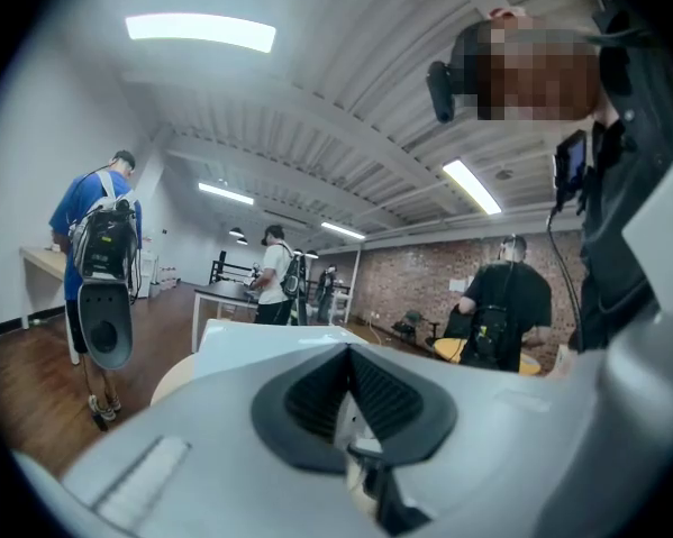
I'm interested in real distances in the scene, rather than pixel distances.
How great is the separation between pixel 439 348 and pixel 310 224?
12.728 ft

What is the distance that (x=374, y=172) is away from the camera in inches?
84.34

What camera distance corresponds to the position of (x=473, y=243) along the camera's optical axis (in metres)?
2.218

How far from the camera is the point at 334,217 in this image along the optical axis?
13.765 feet

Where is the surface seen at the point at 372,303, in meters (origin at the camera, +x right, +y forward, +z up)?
(0.872, 4.019, -0.853)

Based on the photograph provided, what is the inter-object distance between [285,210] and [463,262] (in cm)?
387.1

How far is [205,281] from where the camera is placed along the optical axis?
4029mm

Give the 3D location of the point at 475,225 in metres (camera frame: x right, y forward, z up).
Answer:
(2.182, 2.149, 0.689)

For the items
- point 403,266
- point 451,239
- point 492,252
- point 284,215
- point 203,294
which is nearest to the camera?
point 203,294

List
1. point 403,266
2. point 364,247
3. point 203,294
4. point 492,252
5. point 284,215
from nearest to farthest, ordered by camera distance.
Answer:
point 203,294
point 492,252
point 403,266
point 284,215
point 364,247

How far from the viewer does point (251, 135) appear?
1715 millimetres

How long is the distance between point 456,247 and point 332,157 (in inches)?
95.46

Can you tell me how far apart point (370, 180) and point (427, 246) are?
5.541ft

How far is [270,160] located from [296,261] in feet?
6.181

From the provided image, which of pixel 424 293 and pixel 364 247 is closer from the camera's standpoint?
pixel 424 293

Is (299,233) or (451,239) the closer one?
(451,239)

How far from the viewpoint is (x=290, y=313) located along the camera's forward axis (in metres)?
1.427

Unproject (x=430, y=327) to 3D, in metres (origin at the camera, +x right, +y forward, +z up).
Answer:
(1.620, 2.603, -1.018)

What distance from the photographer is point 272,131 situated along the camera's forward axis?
64.88 inches

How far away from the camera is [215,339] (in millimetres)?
271

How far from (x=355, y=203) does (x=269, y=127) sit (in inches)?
71.20

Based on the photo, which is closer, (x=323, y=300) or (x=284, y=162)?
(x=284, y=162)

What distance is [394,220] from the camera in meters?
3.317
